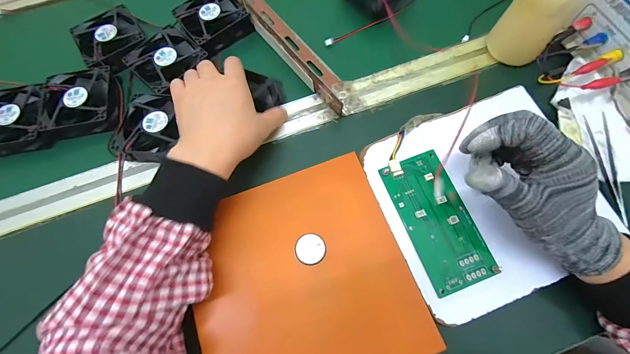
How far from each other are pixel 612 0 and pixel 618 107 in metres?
0.111

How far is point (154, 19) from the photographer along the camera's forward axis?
44.5 centimetres

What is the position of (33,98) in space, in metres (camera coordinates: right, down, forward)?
(-0.347, -0.096, 0.367)

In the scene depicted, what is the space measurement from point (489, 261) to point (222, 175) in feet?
0.858

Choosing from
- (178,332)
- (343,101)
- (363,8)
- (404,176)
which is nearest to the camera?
(178,332)

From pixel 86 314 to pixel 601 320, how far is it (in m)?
0.413

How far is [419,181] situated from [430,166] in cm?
2.1

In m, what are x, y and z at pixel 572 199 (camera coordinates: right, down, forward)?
(0.192, 0.017, 0.221)

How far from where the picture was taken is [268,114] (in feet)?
1.081

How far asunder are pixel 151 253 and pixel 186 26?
12.29 inches

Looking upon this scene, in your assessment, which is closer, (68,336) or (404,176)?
(68,336)

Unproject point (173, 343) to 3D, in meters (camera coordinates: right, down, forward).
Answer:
(-0.117, 0.138, 0.246)

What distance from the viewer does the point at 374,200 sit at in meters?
0.306

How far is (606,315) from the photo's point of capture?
26.3 centimetres

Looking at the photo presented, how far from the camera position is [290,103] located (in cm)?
37.0

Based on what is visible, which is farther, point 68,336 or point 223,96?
point 223,96

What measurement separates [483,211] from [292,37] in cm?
31.6

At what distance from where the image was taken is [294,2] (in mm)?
530

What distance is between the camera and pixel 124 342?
0.202 metres

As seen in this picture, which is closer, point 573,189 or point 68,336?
point 68,336

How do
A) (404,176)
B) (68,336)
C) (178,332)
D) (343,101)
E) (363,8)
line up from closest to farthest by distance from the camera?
1. (68,336)
2. (178,332)
3. (404,176)
4. (343,101)
5. (363,8)

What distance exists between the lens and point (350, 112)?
362 millimetres

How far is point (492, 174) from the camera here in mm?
225
